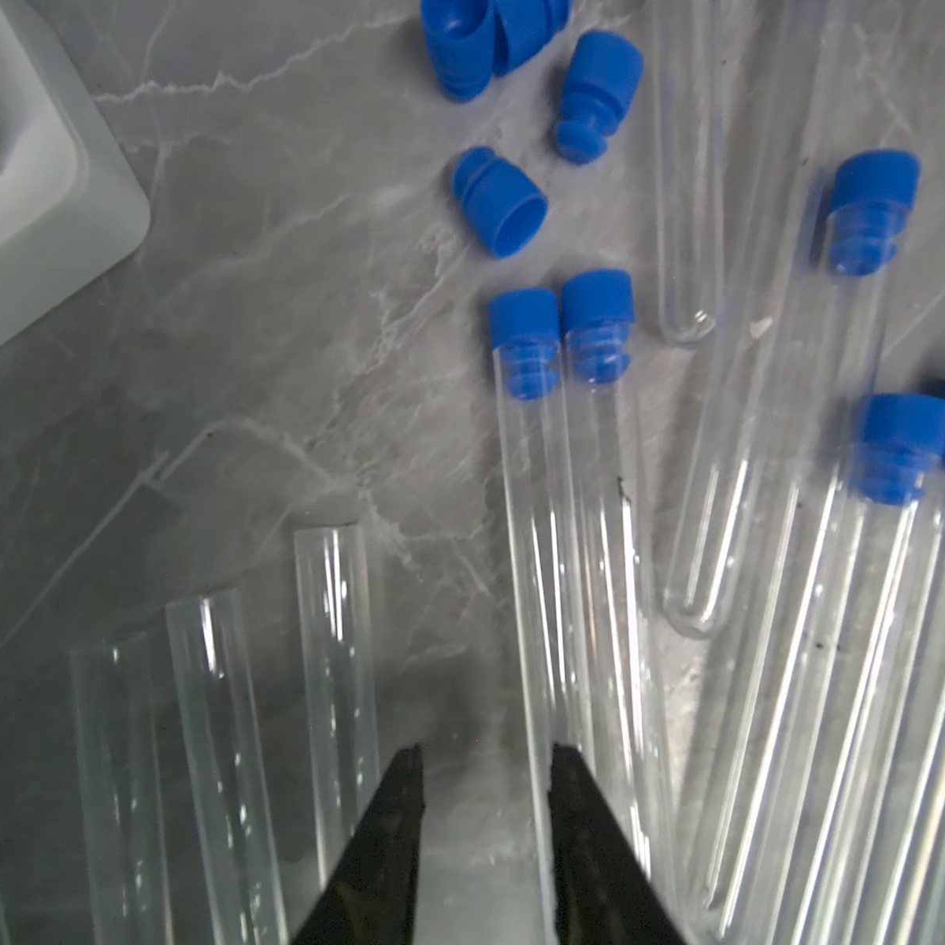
hand-frame displacement to the blue stopper located at <605, 70> ... 0.9 inches right, 4.3 inches up and 2.9 inches forward.
